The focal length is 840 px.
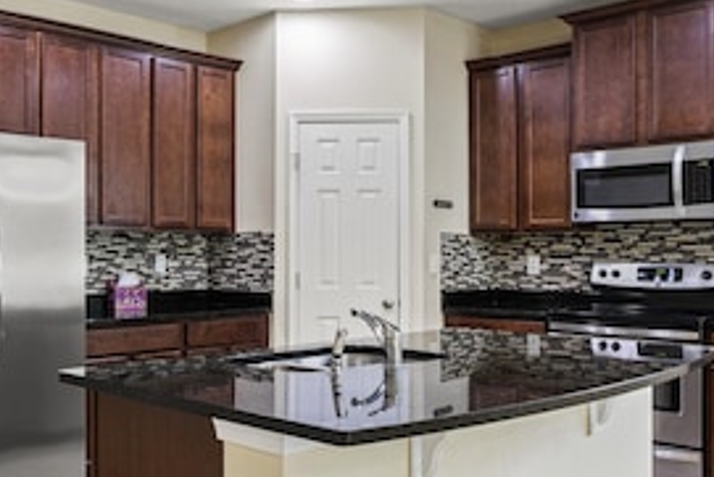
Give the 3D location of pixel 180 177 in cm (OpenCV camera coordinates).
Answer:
(-111, -38, 512)

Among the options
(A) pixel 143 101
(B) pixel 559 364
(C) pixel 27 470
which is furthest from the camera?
(A) pixel 143 101

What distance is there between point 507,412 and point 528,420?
27.8 inches

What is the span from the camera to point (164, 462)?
2093 millimetres

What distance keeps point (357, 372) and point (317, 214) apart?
2.92 meters

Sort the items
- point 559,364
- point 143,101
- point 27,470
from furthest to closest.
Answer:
point 143,101
point 27,470
point 559,364

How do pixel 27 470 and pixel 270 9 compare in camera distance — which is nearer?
pixel 27 470

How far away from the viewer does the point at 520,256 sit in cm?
589

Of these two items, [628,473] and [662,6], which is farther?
[662,6]

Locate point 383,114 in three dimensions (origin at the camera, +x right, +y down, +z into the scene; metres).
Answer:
(0.13, -0.76, 5.29)

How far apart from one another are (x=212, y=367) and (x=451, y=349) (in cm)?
97

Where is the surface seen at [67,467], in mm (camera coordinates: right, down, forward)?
(-1376, 1094, 3794)

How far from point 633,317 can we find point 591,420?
1.99 m

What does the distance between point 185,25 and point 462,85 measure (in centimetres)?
186

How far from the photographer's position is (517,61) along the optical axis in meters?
5.61

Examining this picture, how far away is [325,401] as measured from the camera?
1.93 meters

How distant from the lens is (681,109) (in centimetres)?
487

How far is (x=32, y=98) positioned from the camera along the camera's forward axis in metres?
4.25

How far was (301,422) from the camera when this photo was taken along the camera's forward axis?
66.5 inches

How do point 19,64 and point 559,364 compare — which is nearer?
point 559,364

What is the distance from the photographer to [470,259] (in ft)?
19.0

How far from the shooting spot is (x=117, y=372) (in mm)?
2197

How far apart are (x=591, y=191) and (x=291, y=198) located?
1.73m
